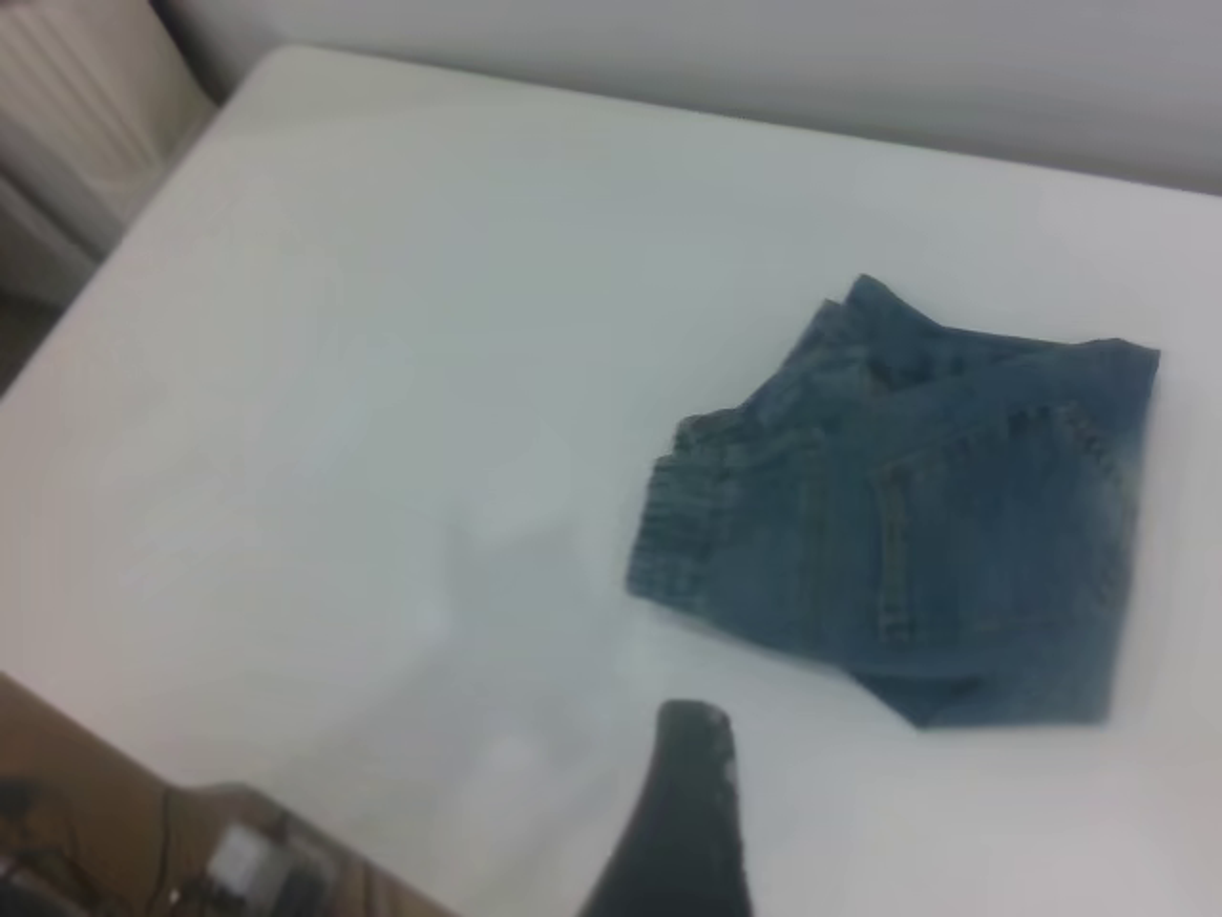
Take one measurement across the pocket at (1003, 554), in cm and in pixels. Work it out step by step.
Actual size ~ 11.5 cm
Edges: (981, 426), (1017, 628)
Size in pixels = sqrt((1017 - 981)**2 + (628 - 426)**2) = 205 px
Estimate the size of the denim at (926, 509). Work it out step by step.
Actual size ~ 26.4 cm
Edges: (674, 446), (1130, 560)
Size in pixels = sqrt((1130 - 674)**2 + (560 - 446)**2) = 470 px
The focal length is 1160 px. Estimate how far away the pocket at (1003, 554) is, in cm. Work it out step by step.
Distance from the camera = focal length * actual size / size in pixels = 1160 * 11.5 / 205 = 65.1 cm
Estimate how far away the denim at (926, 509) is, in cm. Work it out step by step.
Distance from the camera = focal length * actual size / size in pixels = 1160 * 26.4 / 470 = 65.2 cm
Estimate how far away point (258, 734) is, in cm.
77.3
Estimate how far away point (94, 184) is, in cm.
130.9
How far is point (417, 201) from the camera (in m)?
0.97
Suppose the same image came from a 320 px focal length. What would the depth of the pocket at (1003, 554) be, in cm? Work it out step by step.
Distance from the camera = focal length * actual size / size in pixels = 320 * 11.5 / 205 = 18.0 cm
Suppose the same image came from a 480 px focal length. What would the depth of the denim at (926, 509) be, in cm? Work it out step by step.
Distance from the camera = focal length * actual size / size in pixels = 480 * 26.4 / 470 = 27.0 cm
